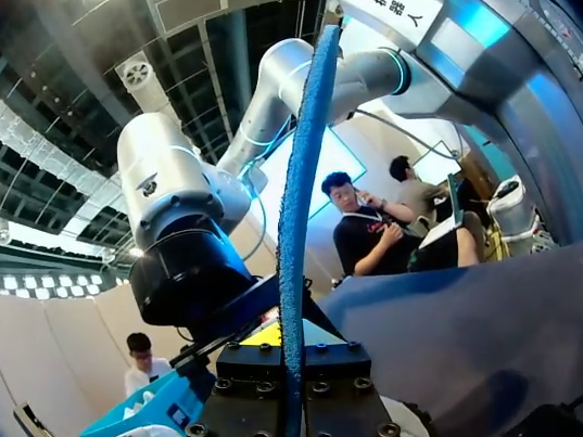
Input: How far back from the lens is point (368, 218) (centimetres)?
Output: 135.7 centimetres
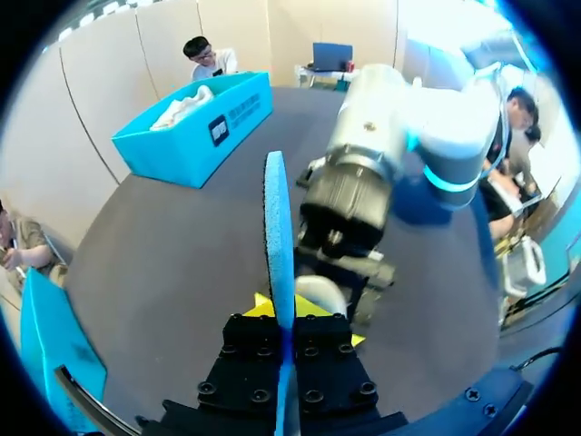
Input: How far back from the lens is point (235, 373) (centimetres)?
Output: 5.5 centimetres
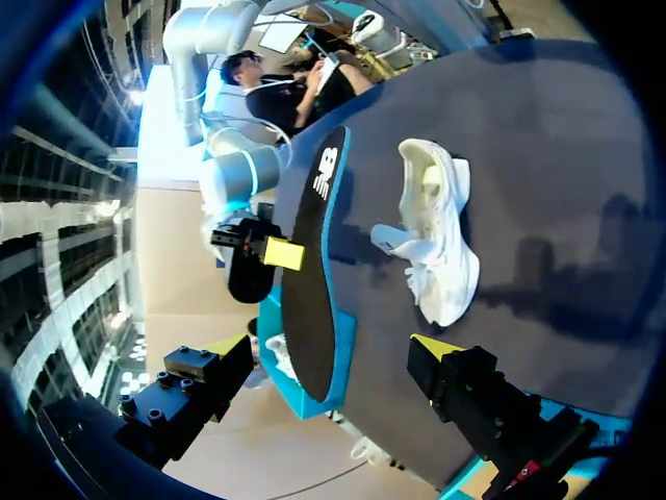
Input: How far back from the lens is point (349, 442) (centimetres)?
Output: 136.9 centimetres
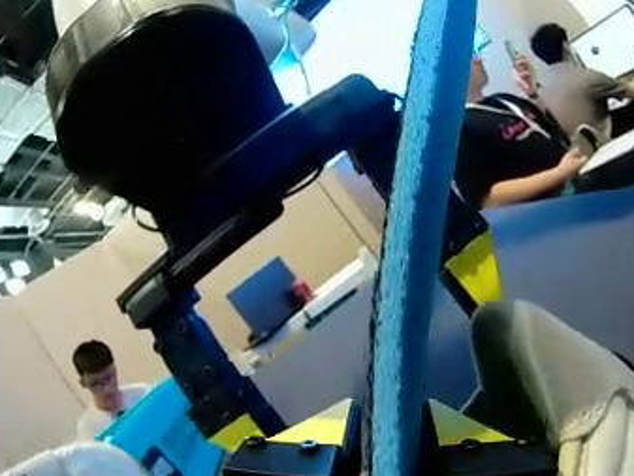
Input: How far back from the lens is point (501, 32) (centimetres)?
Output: 193.7 centimetres
